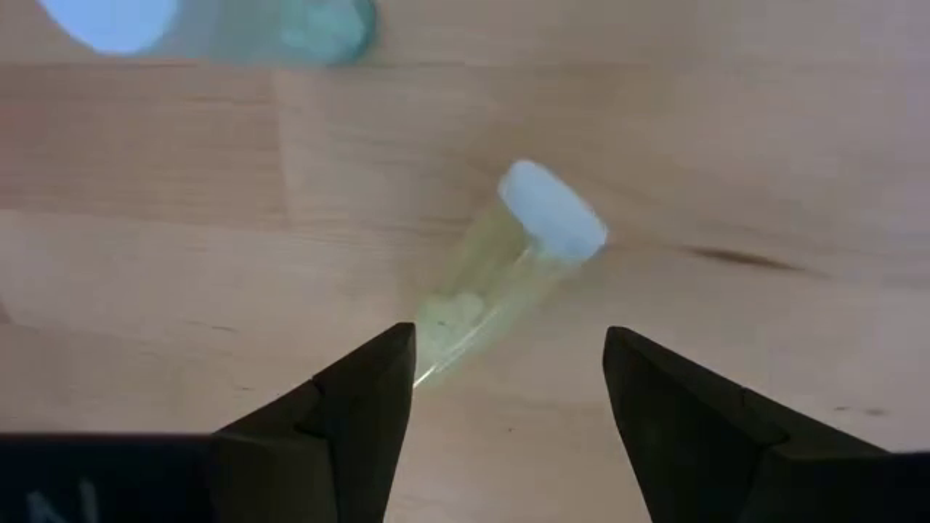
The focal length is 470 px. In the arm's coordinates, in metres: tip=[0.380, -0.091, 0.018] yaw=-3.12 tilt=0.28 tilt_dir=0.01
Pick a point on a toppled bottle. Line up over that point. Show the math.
Toppled bottle: at (500, 269)
Spot straight below the gripper: (527, 311)
Error right in the picture ≈ -0.008 m
Error up in the picture ≈ 0.011 m
Picture right, in the arm's axes = (cos(yaw), sin(yaw)) = (cos(-3.12), sin(-3.12)) = (-1.000, -0.022)
Picture up, in the arm's axes = (-sin(yaw), cos(yaw)) = (0.022, -1.000)
Move = error right * picture right + error up * picture up = -0.008 * (-1.000, -0.022) + 0.011 * (0.022, -1.000) = (0.008, -0.011) m
New position = tip + move = (0.380, -0.091) + (0.008, -0.011) = (0.388, -0.102) m
Distance to move = sqrt(0.008^2 + (-0.011)^2) = 0.014 m
Already lined up (within 0.02 m)? 0.014 < 0.02, so yes
